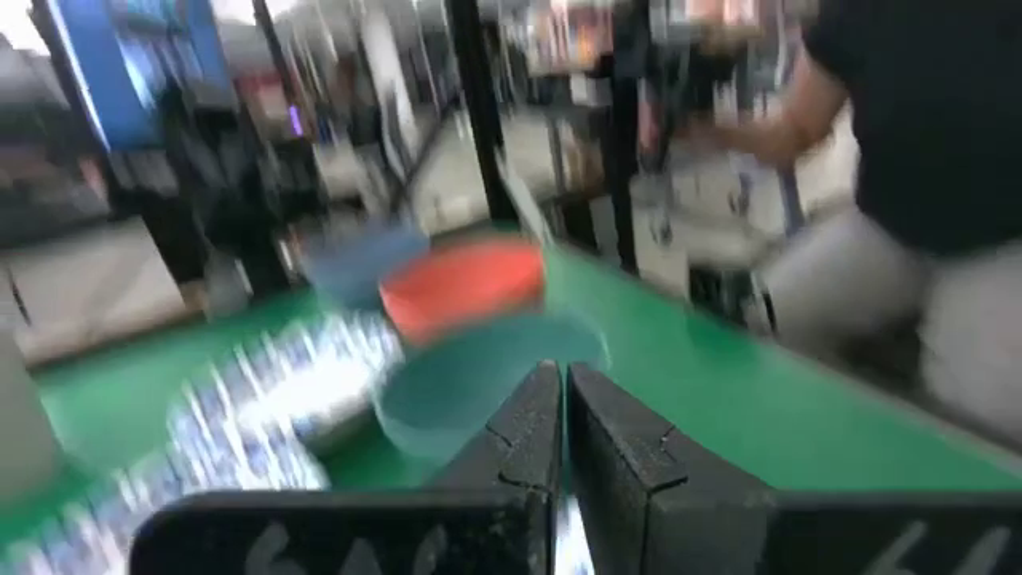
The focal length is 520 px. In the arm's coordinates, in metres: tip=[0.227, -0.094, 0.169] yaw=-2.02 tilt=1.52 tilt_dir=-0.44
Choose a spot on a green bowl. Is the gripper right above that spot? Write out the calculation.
Green bowl: at (444, 392)
Spot straight below the gripper: below the image
Error right in the image ≈ -0.090 m
Error up in the image ≈ 0.224 m
Image right, in the arm's axes = (cos(yaw), sin(yaw)) = (cos(-2.02), sin(-2.02)) = (-0.434, -0.901)
Image up, in the arm's axes = (-sin(yaw), cos(yaw)) = (0.901, -0.434)
Move = error right × image right + error up × image up = -0.090 × (-0.434, -0.901) + 0.224 × (0.901, -0.434) = (0.241, -0.016) m
Target = tip + move = (0.227, -0.094) + (0.241, -0.016) = (0.468, -0.110) m
Distance to move = √(0.241² + (-0.016)²) = 0.242 m
Lined up (within 0.02 m)? 0.242 ≥ 0.02, so no
